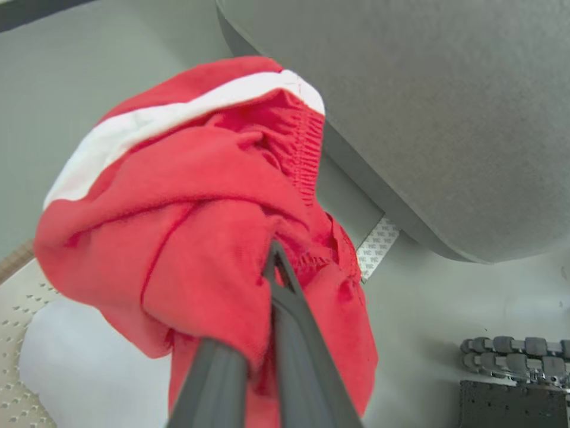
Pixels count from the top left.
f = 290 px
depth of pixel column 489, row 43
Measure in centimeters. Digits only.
26.8
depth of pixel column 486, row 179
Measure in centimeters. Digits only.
32.1
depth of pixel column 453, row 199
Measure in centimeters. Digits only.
35.6
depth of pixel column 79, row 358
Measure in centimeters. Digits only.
24.8
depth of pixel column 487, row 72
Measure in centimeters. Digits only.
27.6
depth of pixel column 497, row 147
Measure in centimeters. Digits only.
29.9
